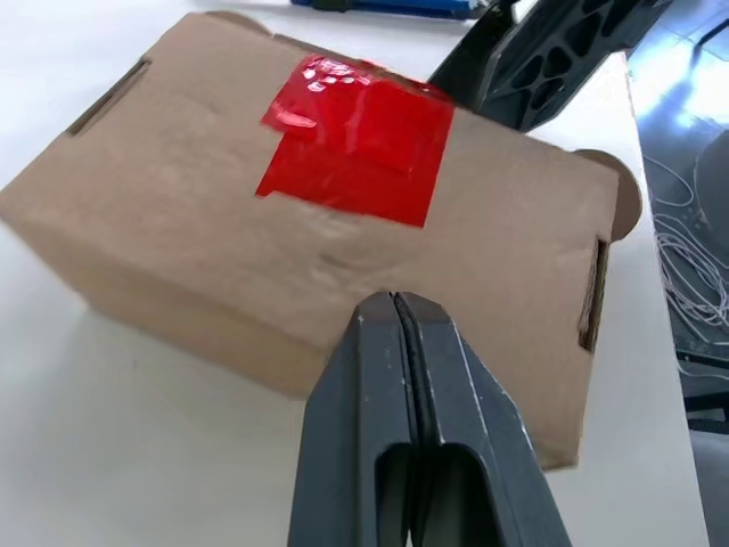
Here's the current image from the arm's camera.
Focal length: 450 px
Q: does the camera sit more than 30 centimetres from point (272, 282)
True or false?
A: False.
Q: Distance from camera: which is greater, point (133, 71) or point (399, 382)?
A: The more distant is point (133, 71).
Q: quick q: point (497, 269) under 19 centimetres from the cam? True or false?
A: True.
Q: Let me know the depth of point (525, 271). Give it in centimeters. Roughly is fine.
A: It's about 12 centimetres away.
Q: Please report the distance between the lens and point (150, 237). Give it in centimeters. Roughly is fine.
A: About 11 centimetres from the camera.
